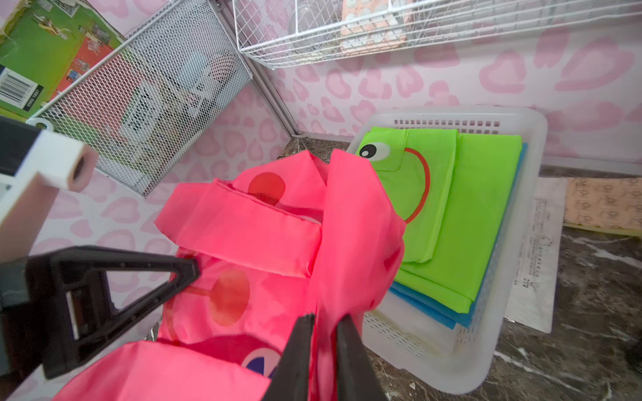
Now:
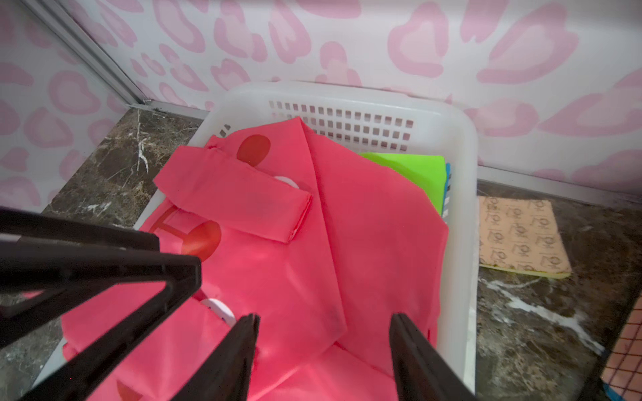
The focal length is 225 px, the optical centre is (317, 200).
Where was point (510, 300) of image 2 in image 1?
[595, 251]
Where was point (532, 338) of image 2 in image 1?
[617, 278]
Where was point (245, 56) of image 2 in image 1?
[376, 97]
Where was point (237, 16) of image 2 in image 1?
[376, 75]
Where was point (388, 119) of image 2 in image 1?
[480, 122]
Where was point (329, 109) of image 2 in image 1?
[436, 121]
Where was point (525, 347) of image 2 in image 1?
[608, 283]
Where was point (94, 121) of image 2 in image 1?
[273, 146]
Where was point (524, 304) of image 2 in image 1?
[610, 254]
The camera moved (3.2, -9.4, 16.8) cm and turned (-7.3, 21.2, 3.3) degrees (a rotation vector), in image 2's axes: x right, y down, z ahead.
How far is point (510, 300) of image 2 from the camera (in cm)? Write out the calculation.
Match in image 1: (595, 251)
Lens distortion: small, but non-square pixels can throw off triangulation
Estimated depth ≈ 22.4 cm
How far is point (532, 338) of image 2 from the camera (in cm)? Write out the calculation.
Match in image 1: (617, 278)
Lens distortion: small, but non-square pixels can throw off triangulation
Estimated depth ≈ 20.9 cm
